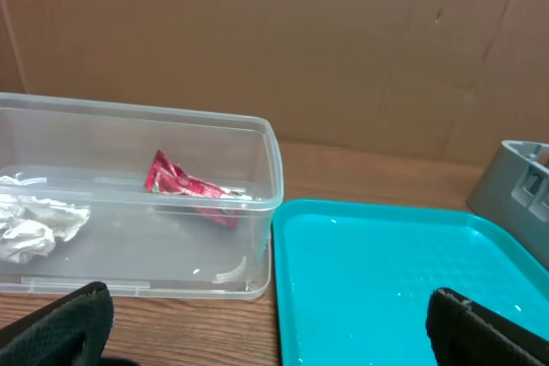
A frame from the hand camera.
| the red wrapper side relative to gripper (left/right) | left |
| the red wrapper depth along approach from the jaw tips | 280 mm |
